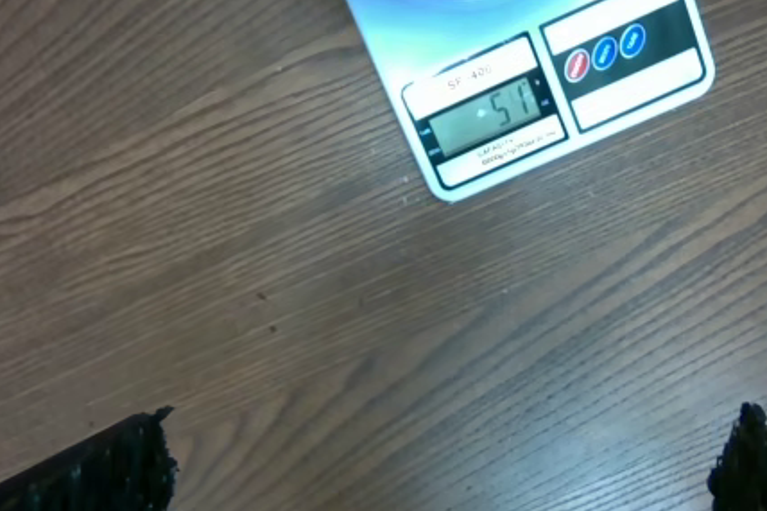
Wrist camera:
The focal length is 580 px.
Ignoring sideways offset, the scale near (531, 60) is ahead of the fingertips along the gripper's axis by 8.7 in.
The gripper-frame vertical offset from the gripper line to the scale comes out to 1.1 in up.
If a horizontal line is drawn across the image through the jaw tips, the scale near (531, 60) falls above it.
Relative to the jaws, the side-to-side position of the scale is 1.4 in to the right.
